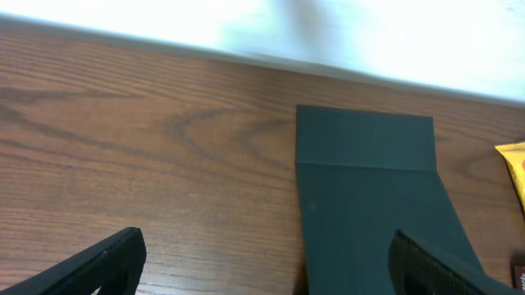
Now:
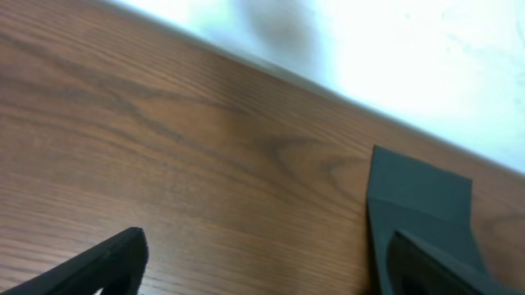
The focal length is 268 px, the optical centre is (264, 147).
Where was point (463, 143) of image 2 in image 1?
[415, 79]
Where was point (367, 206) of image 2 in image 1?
[296, 171]
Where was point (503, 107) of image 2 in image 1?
[428, 23]
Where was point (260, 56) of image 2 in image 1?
[149, 34]
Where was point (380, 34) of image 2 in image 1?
out of view
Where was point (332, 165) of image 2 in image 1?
[249, 133]
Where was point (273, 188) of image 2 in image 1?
[182, 169]
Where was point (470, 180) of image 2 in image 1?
[430, 119]
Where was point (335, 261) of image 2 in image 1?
[265, 237]
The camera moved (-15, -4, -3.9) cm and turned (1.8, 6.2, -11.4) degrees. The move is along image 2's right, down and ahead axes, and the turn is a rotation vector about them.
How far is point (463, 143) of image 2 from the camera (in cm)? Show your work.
Match in image 1: (415, 79)
Lens distortion: small
With the camera's turn undone = (415, 79) rotated by (-1.8, -6.2, 11.4) degrees = (387, 118)
Parallax in x = 387 - 463 = -76 px
Pixels from centre = 387 - 264 = 123 px
Depth = (focal length × move right - pixels from centre × move ahead) / parallax = (268 × (-15) - 123 × (-3.9)) / (-76) = (-4020 - (-479.7)) / (-76) = -3540.3 / (-76) = 46.6 cm
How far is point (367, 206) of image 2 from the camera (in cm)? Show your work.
Match in image 1: (296, 171)
Lens distortion: small
With the camera's turn undone = (296, 171) rotated by (-1.8, -6.2, 11.4) degrees = (261, 182)
Parallax in x = 261 - 367 = -106 px
Pixels from centre = 261 - 264 = -3 px
Depth = (focal length × move right - pixels from centre × move ahead) / parallax = (268 × (-15) - (-3) × (-3.9)) / (-106) = (-4020 - 11.7) / (-106) = -4031.7 / (-106) = 38.0 cm
